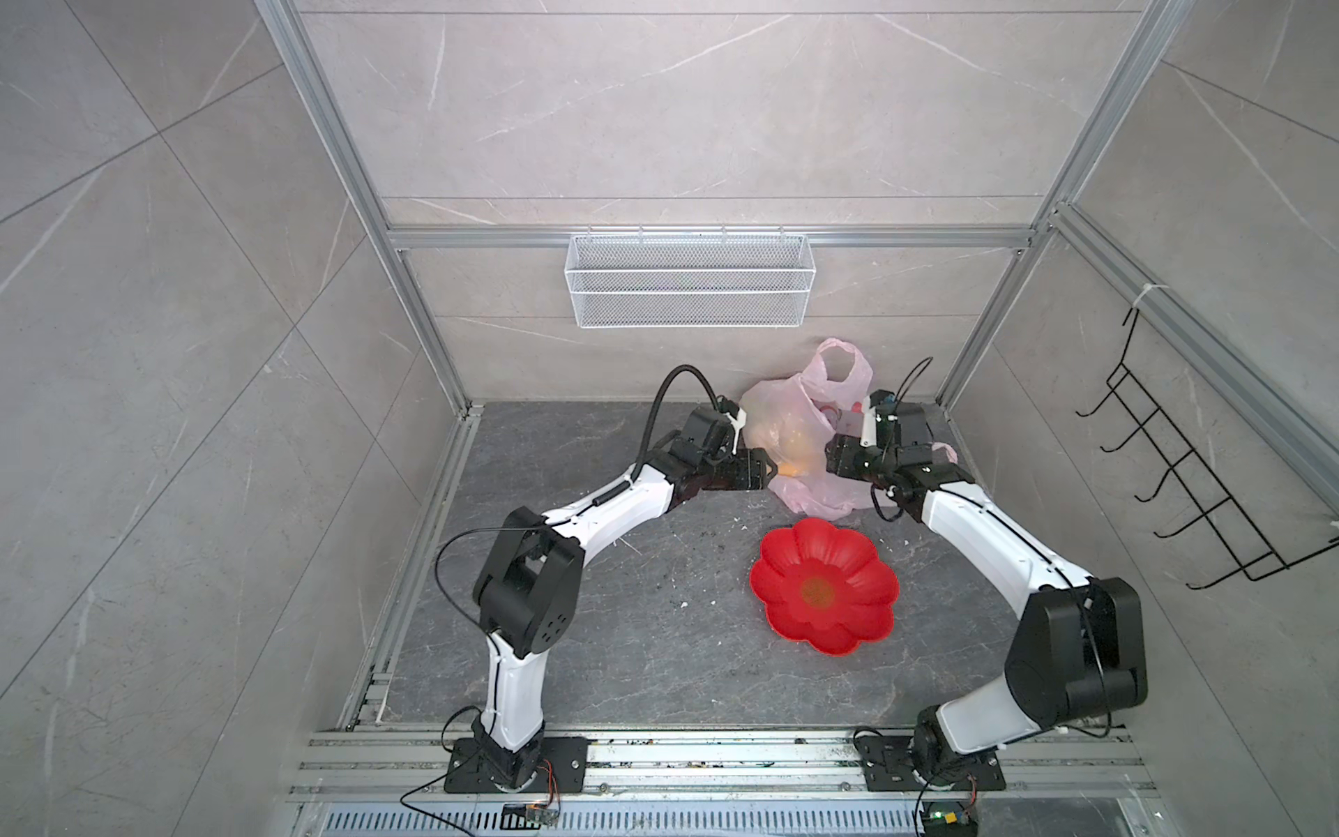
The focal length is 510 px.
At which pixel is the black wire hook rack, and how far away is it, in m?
(1174, 455), 0.709 m
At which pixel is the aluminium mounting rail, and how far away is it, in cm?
(1038, 766), 76.5 cm
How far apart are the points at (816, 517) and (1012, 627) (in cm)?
37.6
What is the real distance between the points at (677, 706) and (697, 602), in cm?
17.1
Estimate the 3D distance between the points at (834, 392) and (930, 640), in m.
0.50
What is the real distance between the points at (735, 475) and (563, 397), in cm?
62.7
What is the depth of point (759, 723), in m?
0.80
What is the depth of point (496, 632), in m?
0.55
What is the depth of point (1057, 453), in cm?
92.9
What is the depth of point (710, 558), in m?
0.97
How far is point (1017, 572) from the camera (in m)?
0.49
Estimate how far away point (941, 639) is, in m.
0.88
